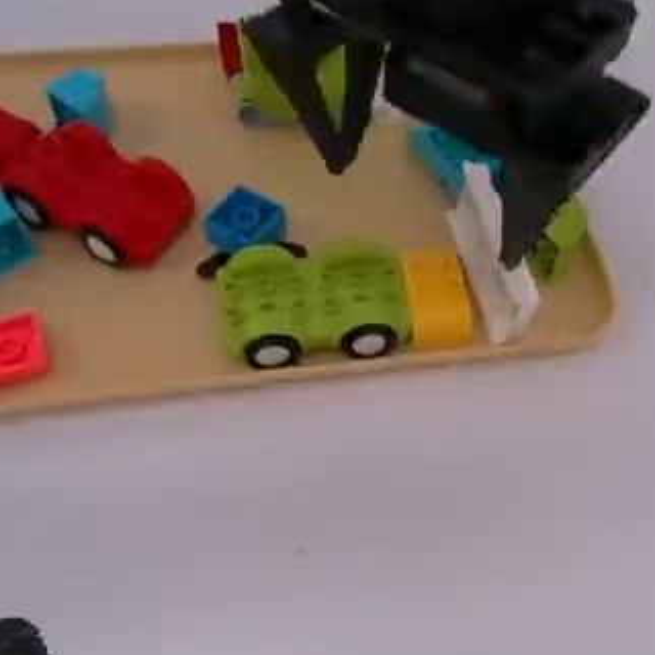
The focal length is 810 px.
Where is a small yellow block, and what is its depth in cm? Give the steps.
Location: (434, 275)
Edges: (410, 303), (467, 295)
Span in the image = sqrt((467 - 410)^2 + (303 - 295)^2) = 58 px
True span ≈ 3.1 cm
Distance from the camera = focal length * true span / span in the image = 810 * 3.1 / 58 = 43.3 cm
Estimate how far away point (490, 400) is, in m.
0.42
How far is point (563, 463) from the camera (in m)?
0.40
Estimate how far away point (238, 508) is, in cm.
37.1
